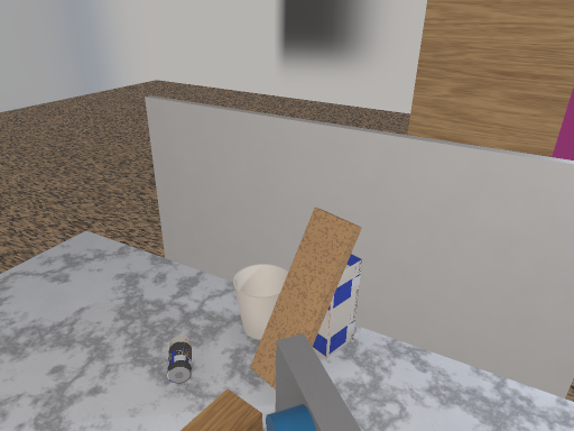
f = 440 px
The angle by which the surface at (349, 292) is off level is 90°.
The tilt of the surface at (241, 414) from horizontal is 0°.
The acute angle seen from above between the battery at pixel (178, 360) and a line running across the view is 80°.
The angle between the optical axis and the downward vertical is 63°.
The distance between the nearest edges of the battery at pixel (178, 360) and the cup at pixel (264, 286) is 8.5 cm.
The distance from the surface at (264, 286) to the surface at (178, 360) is 18.7 cm.
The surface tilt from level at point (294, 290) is 61°.
